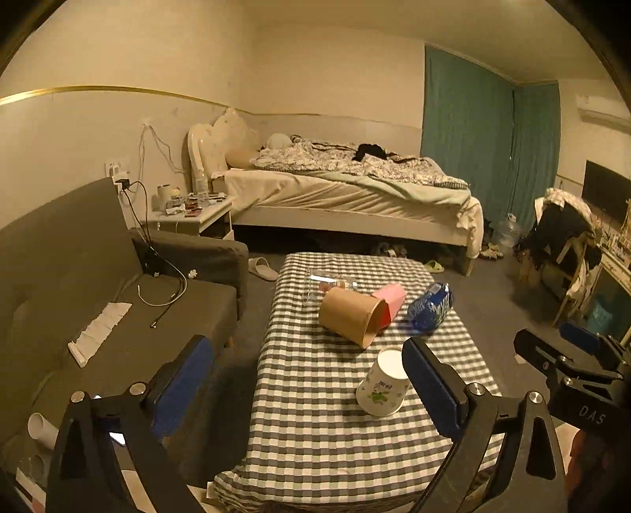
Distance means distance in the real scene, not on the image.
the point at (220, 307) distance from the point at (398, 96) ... 304.7 centimeters
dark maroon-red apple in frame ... no
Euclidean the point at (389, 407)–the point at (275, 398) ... 15.2 centimeters
